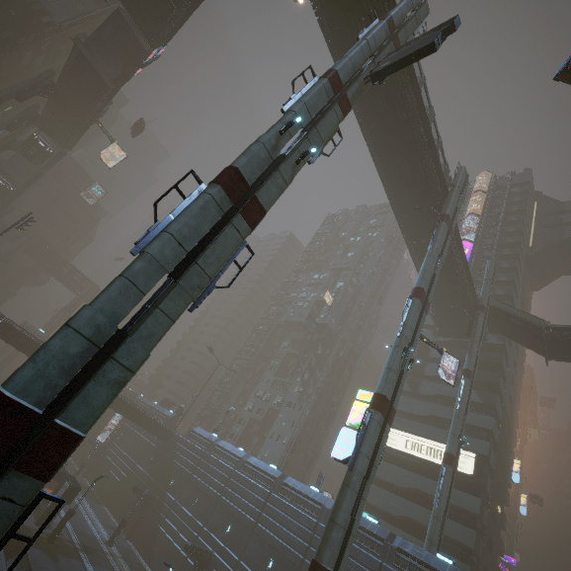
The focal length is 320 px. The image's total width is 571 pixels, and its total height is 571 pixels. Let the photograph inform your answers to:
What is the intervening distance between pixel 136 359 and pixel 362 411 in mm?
15582

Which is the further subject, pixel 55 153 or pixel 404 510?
pixel 55 153

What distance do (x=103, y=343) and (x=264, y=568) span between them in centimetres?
3049

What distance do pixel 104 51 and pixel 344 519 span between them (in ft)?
161

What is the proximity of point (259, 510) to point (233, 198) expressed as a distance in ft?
107

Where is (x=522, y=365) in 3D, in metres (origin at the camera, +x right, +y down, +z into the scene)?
(39.01, 13.22, 53.02)

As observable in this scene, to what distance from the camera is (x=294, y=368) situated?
59.0 m

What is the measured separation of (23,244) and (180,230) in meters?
83.0

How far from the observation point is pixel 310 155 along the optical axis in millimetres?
14298

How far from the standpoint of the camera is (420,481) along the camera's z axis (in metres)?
36.0

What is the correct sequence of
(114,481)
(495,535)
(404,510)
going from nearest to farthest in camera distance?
(404,510) → (495,535) → (114,481)

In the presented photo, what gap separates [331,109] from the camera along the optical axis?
1549cm

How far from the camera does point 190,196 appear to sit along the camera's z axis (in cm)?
1012

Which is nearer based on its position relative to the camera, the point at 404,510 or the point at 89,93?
the point at 404,510

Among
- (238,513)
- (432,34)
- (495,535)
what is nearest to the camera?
(432,34)

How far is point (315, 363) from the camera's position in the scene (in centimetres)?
6075

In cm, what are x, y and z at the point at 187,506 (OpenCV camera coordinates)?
(-1138, 2549, 3556)

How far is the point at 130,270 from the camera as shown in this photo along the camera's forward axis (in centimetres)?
854

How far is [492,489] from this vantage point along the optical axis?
3620 cm

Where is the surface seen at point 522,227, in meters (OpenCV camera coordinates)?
(40.31, -9.78, 55.34)

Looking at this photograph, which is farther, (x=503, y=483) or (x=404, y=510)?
(x=503, y=483)

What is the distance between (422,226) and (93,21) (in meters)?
65.8

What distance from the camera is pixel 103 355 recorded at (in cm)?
773
